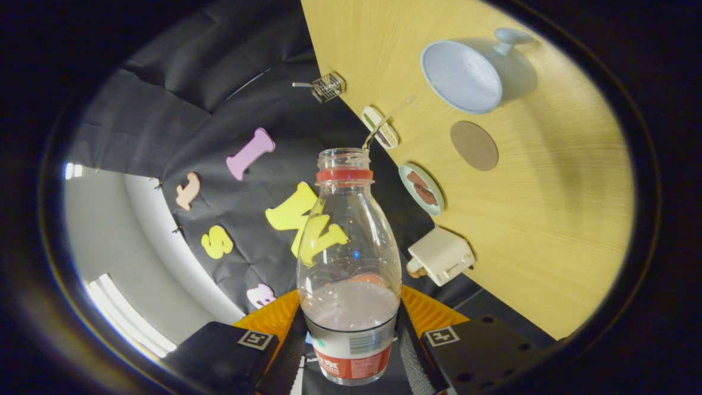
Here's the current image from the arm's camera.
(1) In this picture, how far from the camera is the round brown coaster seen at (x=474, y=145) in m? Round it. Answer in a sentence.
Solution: Its depth is about 0.26 m.
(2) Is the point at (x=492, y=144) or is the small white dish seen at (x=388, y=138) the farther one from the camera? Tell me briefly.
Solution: the small white dish seen at (x=388, y=138)
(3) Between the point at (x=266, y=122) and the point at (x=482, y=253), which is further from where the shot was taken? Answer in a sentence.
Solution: The point at (x=266, y=122) is deeper.
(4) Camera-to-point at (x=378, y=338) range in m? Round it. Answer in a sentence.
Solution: The camera is 0.08 m from the point at (x=378, y=338).
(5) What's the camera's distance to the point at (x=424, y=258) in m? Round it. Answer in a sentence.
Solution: The camera is 0.57 m from the point at (x=424, y=258).
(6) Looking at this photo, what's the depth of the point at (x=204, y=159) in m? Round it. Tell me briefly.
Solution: Approximately 0.79 m.
